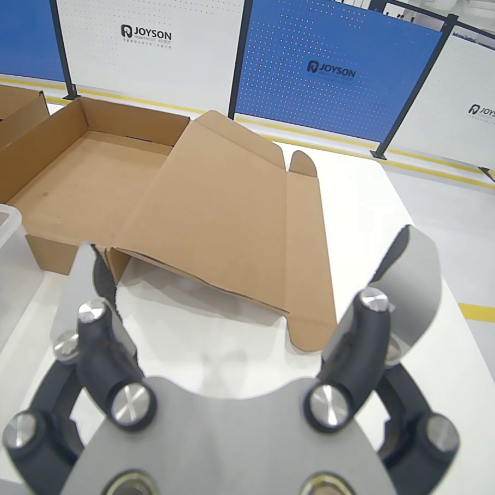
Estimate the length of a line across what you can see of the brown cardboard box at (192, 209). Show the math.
Physical size ≈ 48.1 cm
Edges: (0, 149), (326, 252)
Size in the image = sqrt((326 - 0)^2 + (252 - 149)^2) = 342 px
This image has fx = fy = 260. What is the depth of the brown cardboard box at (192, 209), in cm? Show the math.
Distance = focal length * physical size / size in the image = 260 * 48.1 / 342 = 36.6 cm
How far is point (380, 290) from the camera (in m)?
0.082
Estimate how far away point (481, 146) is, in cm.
225.1
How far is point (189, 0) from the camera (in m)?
1.812
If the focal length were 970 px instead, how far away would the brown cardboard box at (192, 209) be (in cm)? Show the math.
Distance = focal length * physical size / size in the image = 970 * 48.1 / 342 = 136.4 cm
